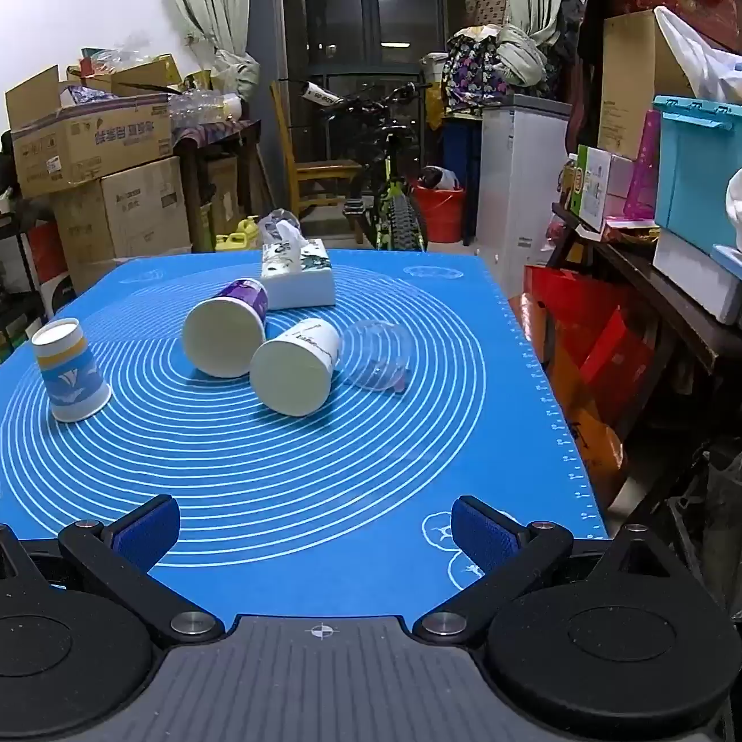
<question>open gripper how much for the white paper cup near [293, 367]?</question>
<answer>6.4 cm</answer>
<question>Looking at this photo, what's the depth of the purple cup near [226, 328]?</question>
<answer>38.7 cm</answer>
